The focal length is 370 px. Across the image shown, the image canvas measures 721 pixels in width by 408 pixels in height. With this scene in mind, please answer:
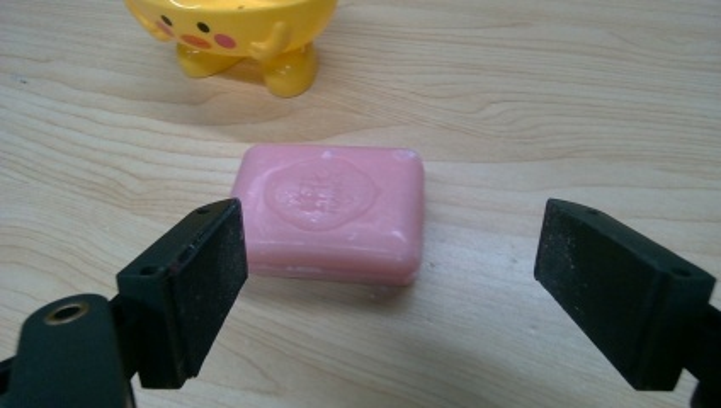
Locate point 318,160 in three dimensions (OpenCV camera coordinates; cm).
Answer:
(-1.6, -1.7, 14.8)

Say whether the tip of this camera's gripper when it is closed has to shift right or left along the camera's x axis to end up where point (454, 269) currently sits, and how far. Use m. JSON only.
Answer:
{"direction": "right", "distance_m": 0.030}

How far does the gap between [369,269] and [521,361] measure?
0.06 m

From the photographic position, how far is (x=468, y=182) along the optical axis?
0.17 m

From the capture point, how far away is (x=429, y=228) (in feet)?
0.53

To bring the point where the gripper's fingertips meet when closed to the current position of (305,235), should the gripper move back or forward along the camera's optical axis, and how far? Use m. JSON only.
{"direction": "forward", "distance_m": 0.022}

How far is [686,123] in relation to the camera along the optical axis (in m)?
0.18

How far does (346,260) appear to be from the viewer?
0.13m

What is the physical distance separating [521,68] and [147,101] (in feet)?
0.71

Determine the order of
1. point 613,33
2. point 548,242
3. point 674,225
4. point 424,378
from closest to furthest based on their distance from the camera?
point 548,242 → point 424,378 → point 674,225 → point 613,33

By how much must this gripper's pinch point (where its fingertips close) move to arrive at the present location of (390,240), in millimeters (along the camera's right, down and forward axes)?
(2, 7, 19)

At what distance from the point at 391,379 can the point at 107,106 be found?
0.718 ft

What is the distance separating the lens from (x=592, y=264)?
0.08 metres

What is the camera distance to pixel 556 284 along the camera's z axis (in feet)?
0.29

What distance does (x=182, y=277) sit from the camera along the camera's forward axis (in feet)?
0.22

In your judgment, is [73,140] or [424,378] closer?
[424,378]

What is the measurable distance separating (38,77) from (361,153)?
236mm

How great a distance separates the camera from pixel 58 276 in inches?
6.47

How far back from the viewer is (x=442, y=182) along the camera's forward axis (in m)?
0.17

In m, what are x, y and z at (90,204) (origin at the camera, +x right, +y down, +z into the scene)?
(-0.134, 0.001, 0.183)

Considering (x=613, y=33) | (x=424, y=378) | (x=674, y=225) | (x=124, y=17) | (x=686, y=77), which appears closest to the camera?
(x=424, y=378)

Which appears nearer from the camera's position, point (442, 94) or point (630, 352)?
point (630, 352)

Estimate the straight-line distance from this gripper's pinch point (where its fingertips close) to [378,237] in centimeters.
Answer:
2.1

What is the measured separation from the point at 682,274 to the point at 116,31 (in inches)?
12.81

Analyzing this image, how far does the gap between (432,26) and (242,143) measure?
138 millimetres

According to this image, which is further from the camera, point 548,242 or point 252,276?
point 252,276

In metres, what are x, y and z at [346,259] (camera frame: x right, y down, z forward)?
(-0.005, 0.020, 0.132)
